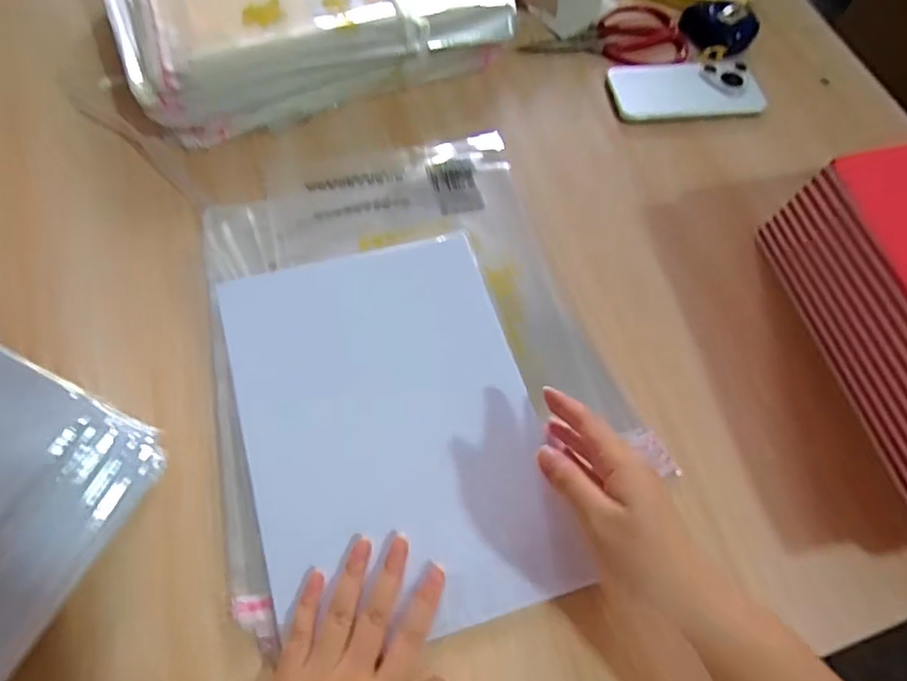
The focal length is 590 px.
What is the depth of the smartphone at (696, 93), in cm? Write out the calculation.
Edges: (609, 96), (761, 90)
Real size across the line of sight ~ 16.3 cm
Apparent size = sqrt((761 - 609)**2 + (96 - 90)**2) = 152 px
Distance from the camera = focal length * real size / apparent size = 590 * 16.3 / 152 = 63.3 cm
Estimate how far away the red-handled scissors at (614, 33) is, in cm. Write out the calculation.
Edges: (518, 48), (690, 49)
Real size across the line of sight ~ 19.0 cm
Apparent size = sqrt((690 - 518)**2 + (49 - 48)**2) = 172 px
Distance from the camera = focal length * real size / apparent size = 590 * 19.0 / 172 = 65.2 cm
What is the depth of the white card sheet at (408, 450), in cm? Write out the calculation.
Edges: (366, 252), (447, 635)
Real size across the line of sight ~ 29.2 cm
Apparent size = sqrt((447 - 366)**2 + (635 - 252)**2) = 391 px
Distance from the camera = focal length * real size / apparent size = 590 * 29.2 / 391 = 44.1 cm
